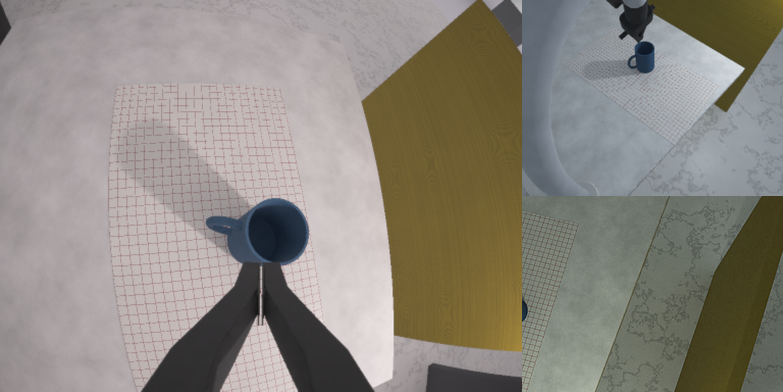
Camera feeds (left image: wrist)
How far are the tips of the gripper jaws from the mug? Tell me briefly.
roughly 21.8 centimetres
